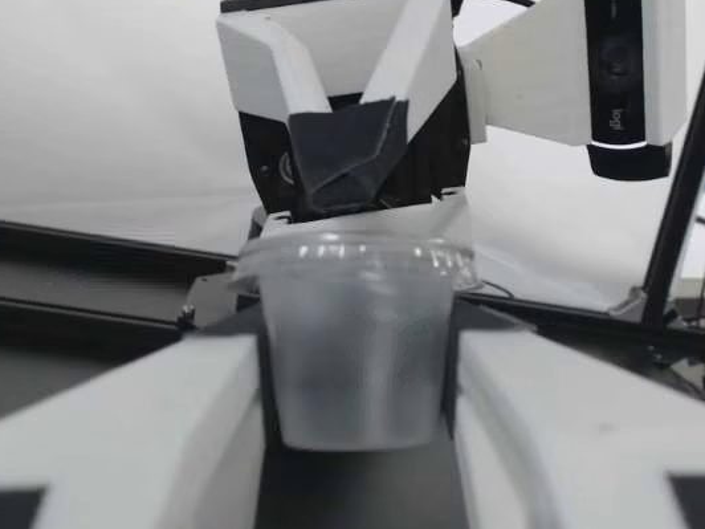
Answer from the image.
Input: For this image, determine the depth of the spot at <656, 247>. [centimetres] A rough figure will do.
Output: 75
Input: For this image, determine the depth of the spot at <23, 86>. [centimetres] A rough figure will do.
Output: 76
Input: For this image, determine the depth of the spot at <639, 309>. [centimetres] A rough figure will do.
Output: 76
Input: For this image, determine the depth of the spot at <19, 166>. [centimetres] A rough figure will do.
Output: 78
